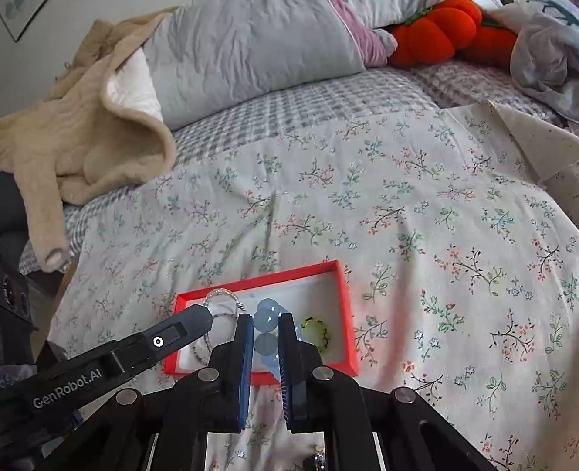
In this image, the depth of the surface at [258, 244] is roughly 35.6 centimeters.
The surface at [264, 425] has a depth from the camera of 20.5 centimeters.
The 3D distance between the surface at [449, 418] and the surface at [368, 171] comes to 34.6 centimeters.
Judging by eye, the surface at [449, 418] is 15.6 centimeters from the camera.
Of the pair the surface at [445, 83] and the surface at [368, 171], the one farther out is the surface at [445, 83].
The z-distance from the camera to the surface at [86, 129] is 71.8 centimeters.
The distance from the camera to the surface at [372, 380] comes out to 20.2 centimeters.
